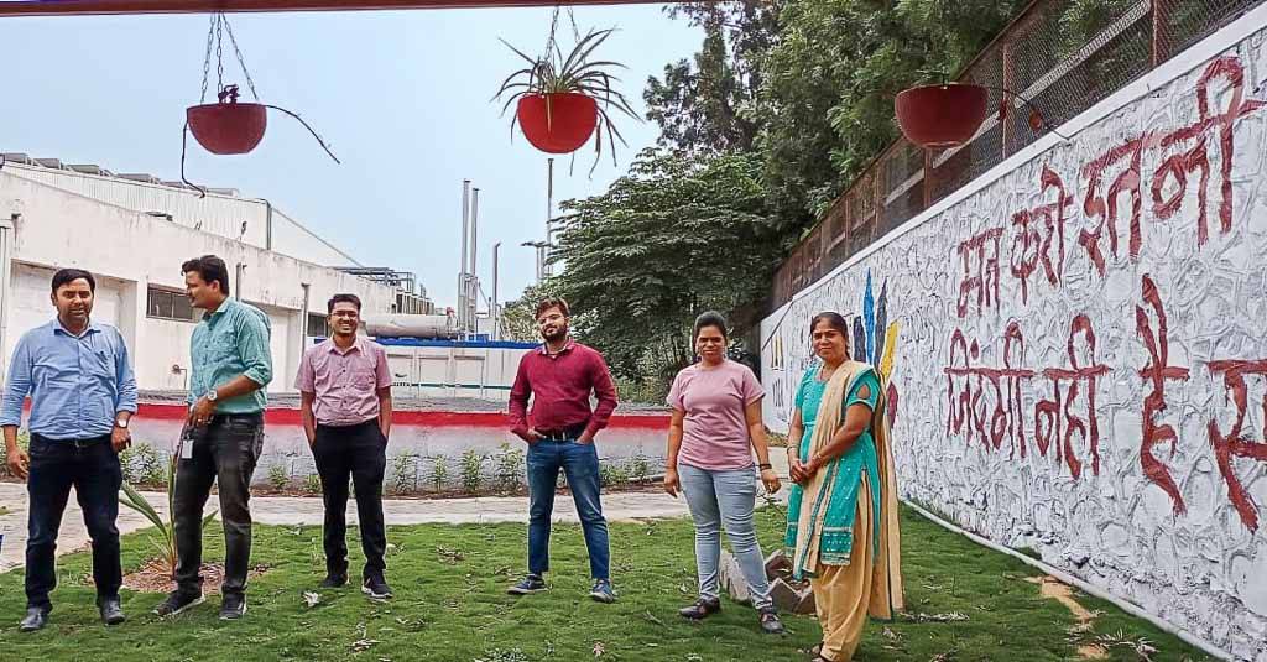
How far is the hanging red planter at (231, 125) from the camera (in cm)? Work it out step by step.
Opposite edges: (186, 123), (267, 121)
Actual size ≈ 33.5 cm
Apparent size = √((267 - 186)² + (123 - 121)²) = 81 px
Focal length ≈ 1130 px
Distance = focal length · actual size / apparent size = 1130 · 33.5 / 81 = 467.3 cm
